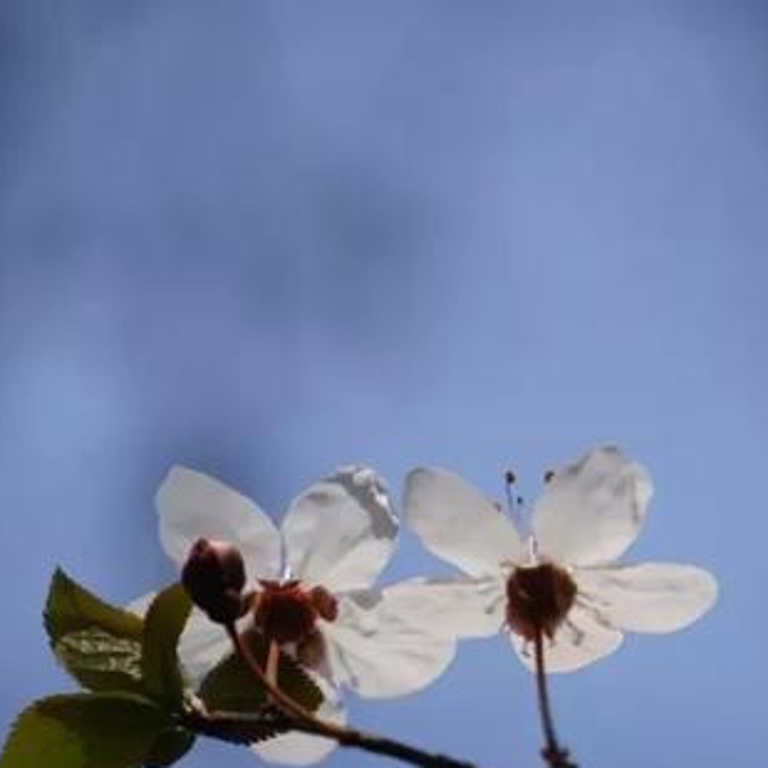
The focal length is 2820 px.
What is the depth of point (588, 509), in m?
0.23
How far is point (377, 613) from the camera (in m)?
0.22
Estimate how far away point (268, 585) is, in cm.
23.0
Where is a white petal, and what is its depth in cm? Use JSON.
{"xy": [647, 595], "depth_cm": 23.1}
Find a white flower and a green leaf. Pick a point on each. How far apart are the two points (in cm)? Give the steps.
White flower: pixel (548, 563), depth ~ 23.3 cm
Green leaf: pixel (80, 741), depth ~ 21.9 cm
Gap across the image ~ 4.0 cm
Depth gap = 23.3 - 21.9 = 1.4 cm
Total distance = sqrt(gap across the image**2 + depth gap**2) = sqrt(4.0**2 + 1.4**2) = 4.2 cm
